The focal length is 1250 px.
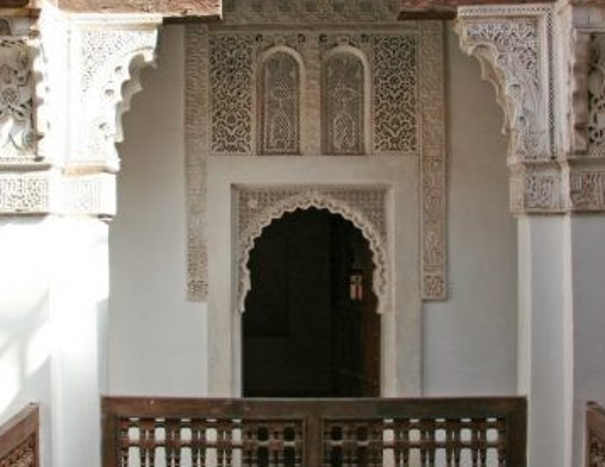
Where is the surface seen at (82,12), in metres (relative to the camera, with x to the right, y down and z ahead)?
(-1.00, -1.00, 5.69)

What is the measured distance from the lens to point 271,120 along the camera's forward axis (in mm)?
7768

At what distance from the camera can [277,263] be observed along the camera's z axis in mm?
12130

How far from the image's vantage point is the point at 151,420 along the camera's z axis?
596cm

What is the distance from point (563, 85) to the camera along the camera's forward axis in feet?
18.0

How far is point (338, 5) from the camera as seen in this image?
24.8 feet

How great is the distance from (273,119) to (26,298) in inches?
97.4

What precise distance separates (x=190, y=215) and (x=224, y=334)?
0.76 meters

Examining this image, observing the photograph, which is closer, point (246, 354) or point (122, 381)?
point (122, 381)

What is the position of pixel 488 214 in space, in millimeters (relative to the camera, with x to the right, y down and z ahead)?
(1165, -120, 7801)

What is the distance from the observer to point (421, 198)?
7.75m

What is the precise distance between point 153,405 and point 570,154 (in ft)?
7.33

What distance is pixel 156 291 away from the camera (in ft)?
25.9

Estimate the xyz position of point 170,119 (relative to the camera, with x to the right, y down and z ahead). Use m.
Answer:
(-0.82, -0.72, 7.88)

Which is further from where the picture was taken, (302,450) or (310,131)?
(310,131)

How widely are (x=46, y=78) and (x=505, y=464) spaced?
2.72 metres

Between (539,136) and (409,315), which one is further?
(409,315)

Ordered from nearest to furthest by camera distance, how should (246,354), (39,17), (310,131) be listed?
(39,17)
(310,131)
(246,354)

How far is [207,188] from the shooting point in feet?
25.7

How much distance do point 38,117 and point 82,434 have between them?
57.5 inches

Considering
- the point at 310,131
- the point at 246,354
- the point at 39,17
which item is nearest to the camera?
the point at 39,17

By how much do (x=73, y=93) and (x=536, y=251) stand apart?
2.27 metres

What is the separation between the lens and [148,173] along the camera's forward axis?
7.89 meters
